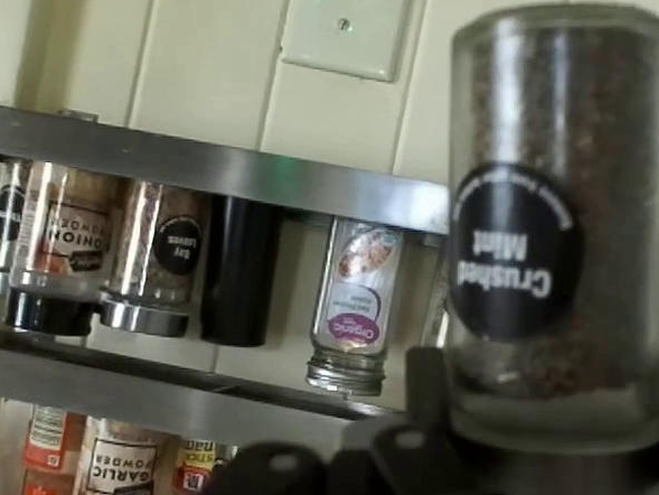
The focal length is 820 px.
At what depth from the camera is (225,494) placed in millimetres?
110

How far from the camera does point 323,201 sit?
41.9 centimetres

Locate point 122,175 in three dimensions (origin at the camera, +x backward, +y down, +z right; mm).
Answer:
(-438, -36, -106)

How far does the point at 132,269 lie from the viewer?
0.44m

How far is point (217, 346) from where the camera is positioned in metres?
0.49

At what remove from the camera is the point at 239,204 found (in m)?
0.45

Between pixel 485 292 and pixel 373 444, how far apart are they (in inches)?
1.38

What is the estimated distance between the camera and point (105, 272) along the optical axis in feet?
1.51

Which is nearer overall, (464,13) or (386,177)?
(386,177)

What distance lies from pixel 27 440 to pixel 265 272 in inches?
6.32

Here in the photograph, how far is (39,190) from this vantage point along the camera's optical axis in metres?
0.45

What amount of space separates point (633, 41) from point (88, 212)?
0.37 m

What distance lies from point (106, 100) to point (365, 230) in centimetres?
21.1

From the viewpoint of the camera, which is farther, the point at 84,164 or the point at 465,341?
the point at 84,164

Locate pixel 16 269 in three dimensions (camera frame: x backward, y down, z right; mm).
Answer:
(-452, 12, -165)

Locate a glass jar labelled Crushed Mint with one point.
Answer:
(562, 206)

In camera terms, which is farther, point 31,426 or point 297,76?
point 297,76

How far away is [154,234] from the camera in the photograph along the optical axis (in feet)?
1.44
